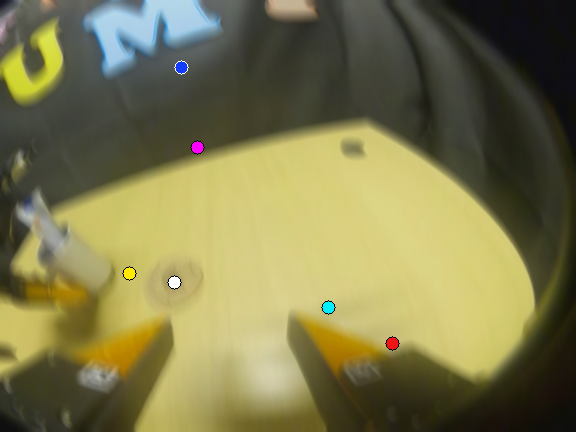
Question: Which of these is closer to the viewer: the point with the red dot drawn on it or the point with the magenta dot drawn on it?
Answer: It's the point with the red dot drawn on it.

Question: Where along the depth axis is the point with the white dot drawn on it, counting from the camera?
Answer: About 281mm.

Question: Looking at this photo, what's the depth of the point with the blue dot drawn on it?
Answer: Roughly 411mm.

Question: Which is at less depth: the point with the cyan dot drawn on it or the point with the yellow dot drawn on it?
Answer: The point with the cyan dot drawn on it is nearer the lens.

